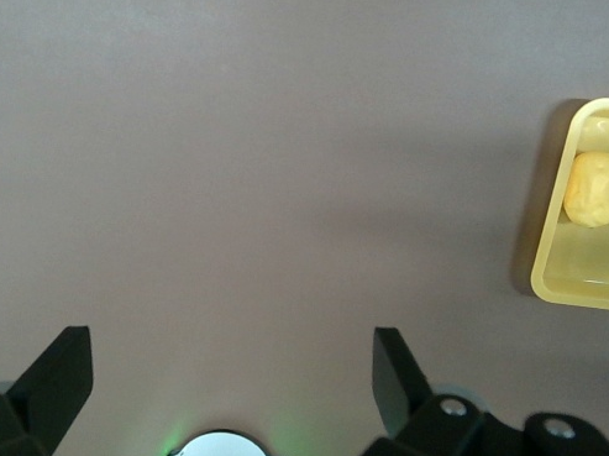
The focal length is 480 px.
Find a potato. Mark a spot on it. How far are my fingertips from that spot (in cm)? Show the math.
Where the fingertips would meet: at (233, 359), depth ≈ 16.4 cm
Potato: at (598, 184), depth ≈ 55.4 cm
Ahead = object depth − fingertip depth = 55.4 − 16.4 = 39.0 cm
Right of the fingertips ≈ 40.2 cm
Down from the fingertips ≈ -5.5 cm
Total distance = √(ahead² + right² + down²) = √(39.0² + 40.2² + (-5.5)²) = 56.3 cm
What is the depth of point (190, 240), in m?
0.647
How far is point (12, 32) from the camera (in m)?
0.601
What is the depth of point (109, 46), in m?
0.597
